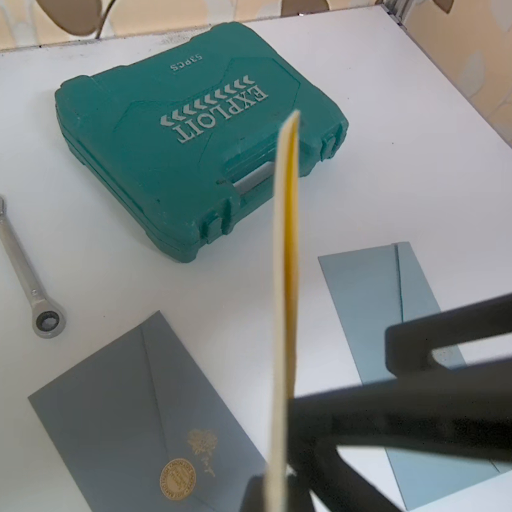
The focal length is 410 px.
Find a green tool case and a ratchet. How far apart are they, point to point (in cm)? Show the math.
Green tool case: at (170, 123), depth ~ 38.6 cm
Ratchet: at (47, 313), depth ~ 32.6 cm
Difference across the image ~ 18.0 cm
Depth difference = 38.6 - 32.6 = 6.0 cm
Straight-line distance = sqrt(difference across the image**2 + depth difference**2) = sqrt(18.0**2 + 6.0**2) = 19.0 cm
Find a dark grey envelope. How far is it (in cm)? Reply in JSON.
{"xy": [121, 410], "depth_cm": 30.9}
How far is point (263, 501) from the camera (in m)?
0.08
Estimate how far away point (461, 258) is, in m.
0.46
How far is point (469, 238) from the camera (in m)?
0.48
